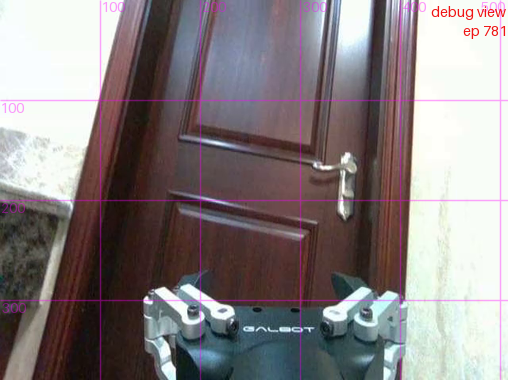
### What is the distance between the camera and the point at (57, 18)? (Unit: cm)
75.7

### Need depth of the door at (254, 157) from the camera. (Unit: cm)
76.1

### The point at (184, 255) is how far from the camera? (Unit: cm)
73.1

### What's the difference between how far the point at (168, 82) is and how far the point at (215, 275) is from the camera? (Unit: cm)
11.4

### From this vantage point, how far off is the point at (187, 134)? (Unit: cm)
79.0

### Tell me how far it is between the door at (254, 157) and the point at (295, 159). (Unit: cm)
12.1

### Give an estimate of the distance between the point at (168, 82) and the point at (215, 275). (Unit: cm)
48.6

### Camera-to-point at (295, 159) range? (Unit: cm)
75.3

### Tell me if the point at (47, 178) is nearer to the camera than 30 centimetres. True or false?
false

